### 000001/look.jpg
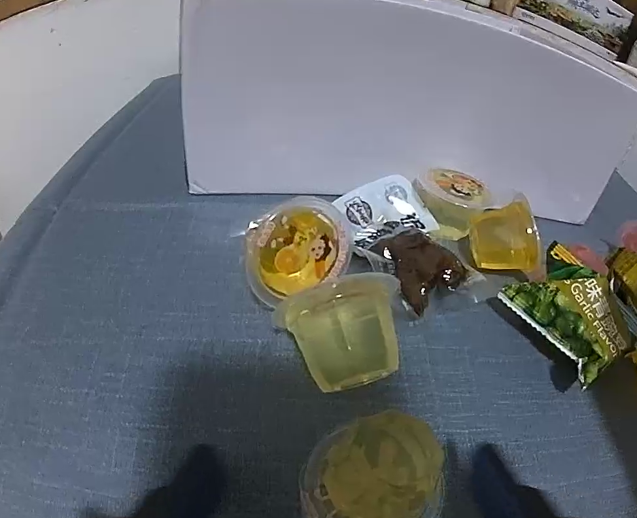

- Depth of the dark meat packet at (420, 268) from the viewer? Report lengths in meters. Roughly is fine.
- 0.18 meters
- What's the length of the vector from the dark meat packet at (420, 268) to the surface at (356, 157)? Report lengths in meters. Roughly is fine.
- 0.08 meters
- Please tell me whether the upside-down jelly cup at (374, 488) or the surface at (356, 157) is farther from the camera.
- The surface at (356, 157)
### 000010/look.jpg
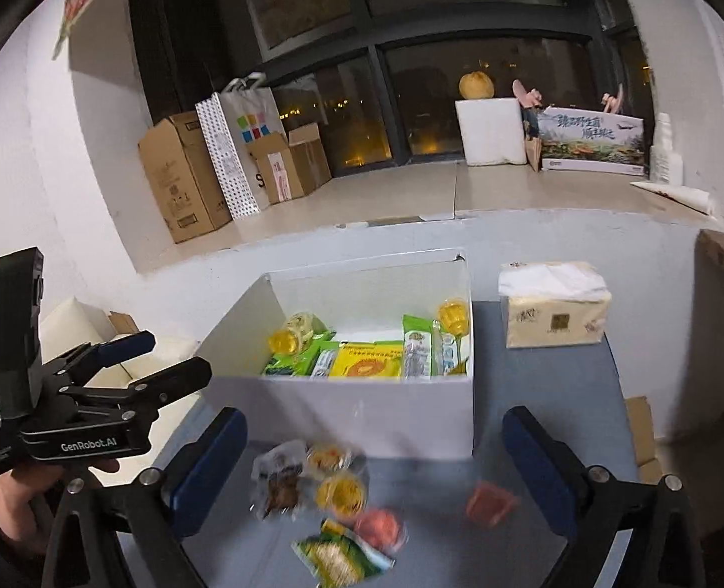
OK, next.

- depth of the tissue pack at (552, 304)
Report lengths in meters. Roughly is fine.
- 0.29 meters
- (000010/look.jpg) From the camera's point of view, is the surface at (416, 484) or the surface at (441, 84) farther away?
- The surface at (441, 84)
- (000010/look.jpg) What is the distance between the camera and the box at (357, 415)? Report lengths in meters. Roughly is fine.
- 0.23 meters
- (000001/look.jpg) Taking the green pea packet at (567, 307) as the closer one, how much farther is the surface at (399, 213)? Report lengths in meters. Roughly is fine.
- 0.07 meters
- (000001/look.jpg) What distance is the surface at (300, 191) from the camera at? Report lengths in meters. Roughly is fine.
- 0.23 meters
